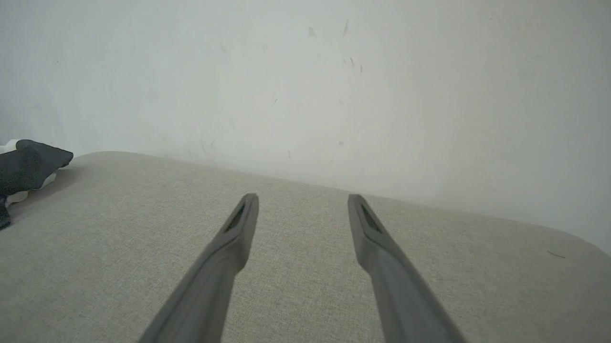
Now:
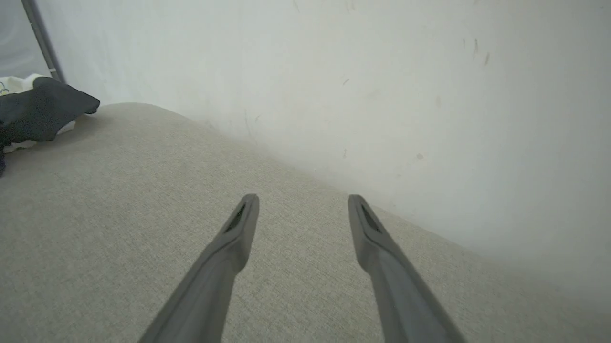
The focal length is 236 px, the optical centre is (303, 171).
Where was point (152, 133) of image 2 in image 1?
[127, 169]
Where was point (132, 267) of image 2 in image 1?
[151, 248]
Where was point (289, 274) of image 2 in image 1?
[260, 228]
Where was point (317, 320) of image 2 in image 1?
[282, 245]
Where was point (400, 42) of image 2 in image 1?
[305, 67]
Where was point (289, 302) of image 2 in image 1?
[263, 241]
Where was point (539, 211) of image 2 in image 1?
[422, 159]
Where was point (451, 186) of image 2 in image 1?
[366, 158]
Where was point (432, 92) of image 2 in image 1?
[334, 97]
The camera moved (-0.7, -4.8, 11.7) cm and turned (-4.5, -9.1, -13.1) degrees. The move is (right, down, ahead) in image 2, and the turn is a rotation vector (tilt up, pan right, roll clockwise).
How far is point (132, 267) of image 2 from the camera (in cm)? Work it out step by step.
Match in image 1: (151, 248)
Lens distortion: small
Without the rotation = (151, 248) rotated by (4.5, 9.1, 13.1) degrees = (191, 194)
Parallax in y = 194 - 267 = -73 px
Pixels from centre = 194 - 171 = 23 px
Depth = (focal length · move down - pixels from centre · move ahead) / parallax = (236 · (-4.8) - 23 · 11.7) / (-73) = (-1132.8 - 269.1) / (-73) = -1401.9 / (-73) = 19.2 cm
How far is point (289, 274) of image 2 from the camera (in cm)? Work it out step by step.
Match in image 1: (260, 228)
Lens distortion: small
Without the rotation = (260, 228) rotated by (4.5, 9.1, 13.1) degrees = (289, 201)
Parallax in y = 201 - 274 = -73 px
Pixels from centre = 201 - 171 = 30 px
Depth = (focal length · move down - pixels from centre · move ahead) / parallax = (236 · (-4.8) - 30 · 11.7) / (-73) = (-1132.8 - 351) / (-73) = -1483.8 / (-73) = 20.3 cm
